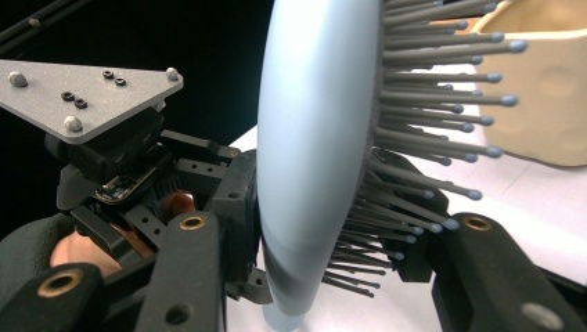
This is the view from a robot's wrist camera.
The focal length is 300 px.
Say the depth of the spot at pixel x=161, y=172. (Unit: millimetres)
~187 millimetres
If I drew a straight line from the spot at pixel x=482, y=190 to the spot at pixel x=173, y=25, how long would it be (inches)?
~37.9 inches
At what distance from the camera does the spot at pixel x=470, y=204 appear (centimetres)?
~23.6 centimetres
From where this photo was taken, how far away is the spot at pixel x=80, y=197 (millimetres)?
~164 millimetres
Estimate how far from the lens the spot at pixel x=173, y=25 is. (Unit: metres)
~0.915 metres
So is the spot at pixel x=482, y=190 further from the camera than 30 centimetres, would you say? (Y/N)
N
